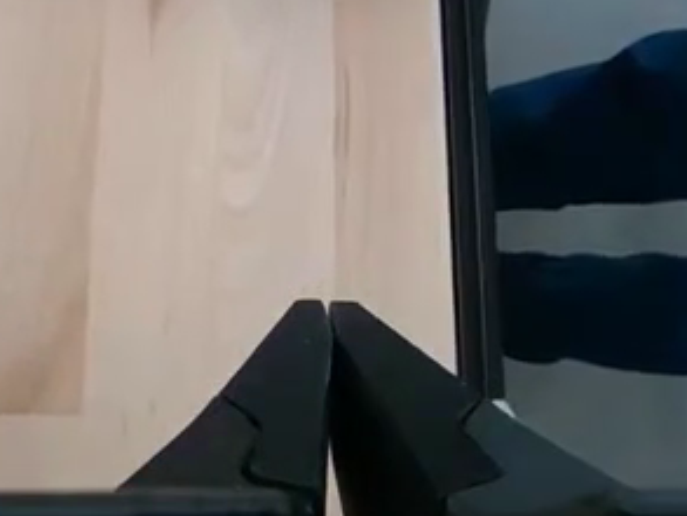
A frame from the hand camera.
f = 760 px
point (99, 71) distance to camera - 0.242 meters
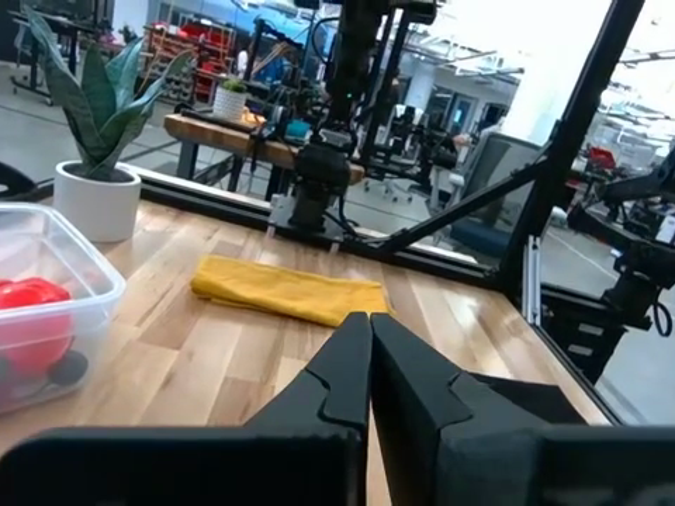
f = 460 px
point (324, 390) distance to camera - 0.066 meters
